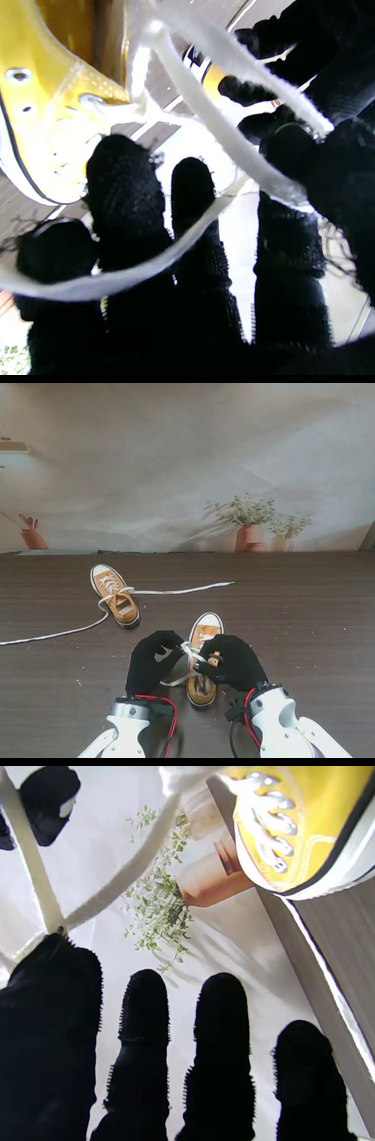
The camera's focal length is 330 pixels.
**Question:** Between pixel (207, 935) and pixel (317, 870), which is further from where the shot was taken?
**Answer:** pixel (207, 935)

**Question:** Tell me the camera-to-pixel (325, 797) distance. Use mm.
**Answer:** 109 millimetres

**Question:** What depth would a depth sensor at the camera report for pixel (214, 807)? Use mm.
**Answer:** 543 millimetres

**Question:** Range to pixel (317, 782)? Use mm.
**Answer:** 104 millimetres

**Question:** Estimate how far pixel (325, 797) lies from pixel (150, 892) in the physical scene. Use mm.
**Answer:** 446 millimetres

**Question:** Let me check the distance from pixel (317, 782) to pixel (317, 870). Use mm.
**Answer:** 53 millimetres

